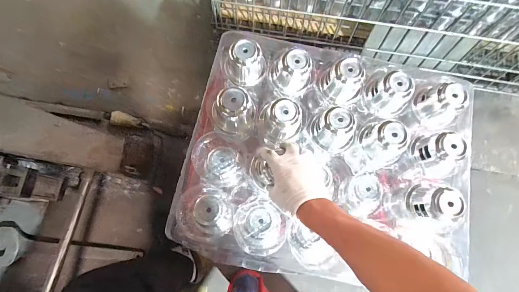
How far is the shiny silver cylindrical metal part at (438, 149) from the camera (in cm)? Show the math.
Endpoints: (411, 153), (467, 143)
Physical size ~ 11.2 cm
Size in pixels = sqrt((467 - 411)**2 + (153 - 143)**2) = 57 px
Focal length ~ 280 px
Distance = focal length * physical size / size in pixels = 280 * 11.2 / 57 = 55.0 cm
